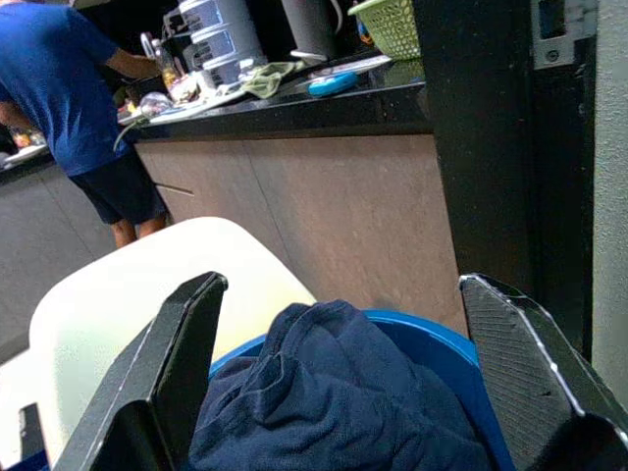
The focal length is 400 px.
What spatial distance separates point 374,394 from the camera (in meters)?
0.33

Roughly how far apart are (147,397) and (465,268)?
49.0 cm

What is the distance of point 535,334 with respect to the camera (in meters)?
0.08

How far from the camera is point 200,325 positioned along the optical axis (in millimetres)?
90

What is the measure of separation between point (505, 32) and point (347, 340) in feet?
1.01

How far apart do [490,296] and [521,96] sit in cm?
33.0

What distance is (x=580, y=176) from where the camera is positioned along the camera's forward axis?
36.7cm

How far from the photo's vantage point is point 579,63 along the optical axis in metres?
0.33

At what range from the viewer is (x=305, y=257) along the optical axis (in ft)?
3.31

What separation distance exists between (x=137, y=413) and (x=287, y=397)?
27.6cm

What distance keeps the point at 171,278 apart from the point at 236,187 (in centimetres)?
64.8

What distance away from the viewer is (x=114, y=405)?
6.6 cm

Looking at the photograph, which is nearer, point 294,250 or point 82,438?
point 82,438

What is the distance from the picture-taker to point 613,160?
382 millimetres

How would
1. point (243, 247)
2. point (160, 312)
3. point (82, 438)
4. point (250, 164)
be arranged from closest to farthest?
point (82, 438) → point (160, 312) → point (243, 247) → point (250, 164)

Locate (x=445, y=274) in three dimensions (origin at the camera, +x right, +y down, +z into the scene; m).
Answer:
(0.203, 0.063, 0.634)

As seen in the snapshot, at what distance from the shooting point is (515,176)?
39.8 cm

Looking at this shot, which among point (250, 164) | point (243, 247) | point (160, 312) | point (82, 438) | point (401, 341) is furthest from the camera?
point (250, 164)

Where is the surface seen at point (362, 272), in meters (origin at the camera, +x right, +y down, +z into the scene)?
(0.093, 0.078, 0.832)

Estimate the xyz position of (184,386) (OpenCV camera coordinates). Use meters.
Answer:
(-0.026, 0.030, 0.078)

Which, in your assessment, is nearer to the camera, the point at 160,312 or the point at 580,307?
the point at 160,312

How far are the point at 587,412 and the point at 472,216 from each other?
16.59 inches
